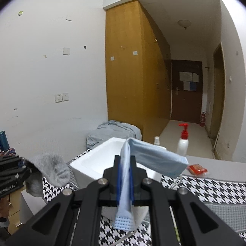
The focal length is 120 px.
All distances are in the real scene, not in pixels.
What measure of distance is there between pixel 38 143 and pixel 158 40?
2.66m

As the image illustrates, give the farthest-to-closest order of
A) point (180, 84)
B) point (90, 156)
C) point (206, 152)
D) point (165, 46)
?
point (180, 84), point (165, 46), point (206, 152), point (90, 156)

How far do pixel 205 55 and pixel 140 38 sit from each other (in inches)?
113.97

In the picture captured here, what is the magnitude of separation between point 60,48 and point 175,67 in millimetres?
3418

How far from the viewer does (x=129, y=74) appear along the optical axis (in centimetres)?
144.5

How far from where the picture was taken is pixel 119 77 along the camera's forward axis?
5.034ft

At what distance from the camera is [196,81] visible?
2954 mm

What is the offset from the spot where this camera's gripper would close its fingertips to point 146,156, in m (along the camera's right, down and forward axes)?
(0.025, -0.003, 0.006)

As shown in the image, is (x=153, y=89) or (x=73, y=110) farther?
(x=153, y=89)

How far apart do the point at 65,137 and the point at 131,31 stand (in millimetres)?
1620

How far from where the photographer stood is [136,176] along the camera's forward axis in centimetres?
8.3

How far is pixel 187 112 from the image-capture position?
133.04 inches

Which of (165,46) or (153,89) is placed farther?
(165,46)

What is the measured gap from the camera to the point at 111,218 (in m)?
0.22

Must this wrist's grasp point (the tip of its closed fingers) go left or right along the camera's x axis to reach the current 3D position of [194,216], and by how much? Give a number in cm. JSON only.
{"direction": "right", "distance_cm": 3.7}

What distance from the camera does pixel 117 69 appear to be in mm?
1509

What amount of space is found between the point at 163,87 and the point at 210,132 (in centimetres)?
158.7

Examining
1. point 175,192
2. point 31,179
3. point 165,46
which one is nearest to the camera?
point 175,192

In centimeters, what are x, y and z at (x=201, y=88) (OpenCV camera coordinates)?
(243.3, -111.3, 293.2)

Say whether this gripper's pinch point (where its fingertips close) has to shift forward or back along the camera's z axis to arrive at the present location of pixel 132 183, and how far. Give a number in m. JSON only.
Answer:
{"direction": "back", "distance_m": 0.050}

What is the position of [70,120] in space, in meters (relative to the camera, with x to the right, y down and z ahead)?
(-0.601, -0.027, 1.224)

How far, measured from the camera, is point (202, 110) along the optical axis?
3077mm

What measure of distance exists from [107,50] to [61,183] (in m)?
1.80

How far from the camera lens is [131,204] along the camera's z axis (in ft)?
0.23

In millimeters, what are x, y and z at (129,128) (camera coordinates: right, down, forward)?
(88, 73, 1524)

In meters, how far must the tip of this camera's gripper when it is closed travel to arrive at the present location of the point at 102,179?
0.05

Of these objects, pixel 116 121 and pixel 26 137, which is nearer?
pixel 26 137
